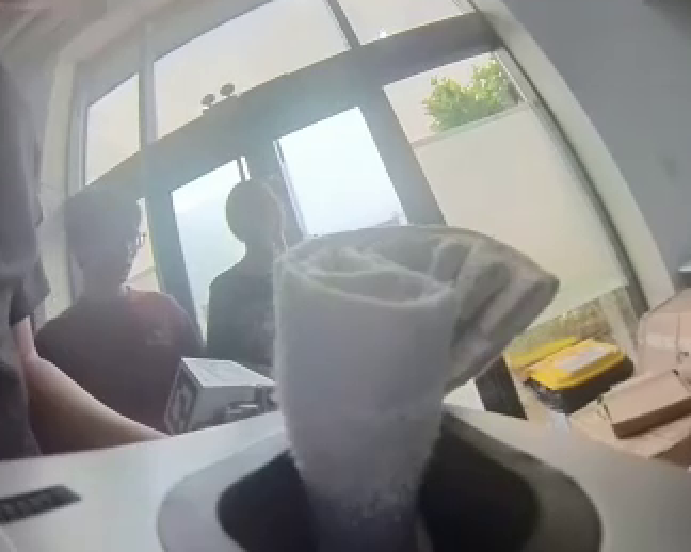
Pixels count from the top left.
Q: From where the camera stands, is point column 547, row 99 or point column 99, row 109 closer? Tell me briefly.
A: Looks like point column 547, row 99.
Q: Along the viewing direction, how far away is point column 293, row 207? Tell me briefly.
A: That's 2.01 m.
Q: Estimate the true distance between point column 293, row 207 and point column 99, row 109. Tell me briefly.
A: Just about 2.67 m.
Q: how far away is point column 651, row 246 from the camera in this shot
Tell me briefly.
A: Approximately 1.21 m.
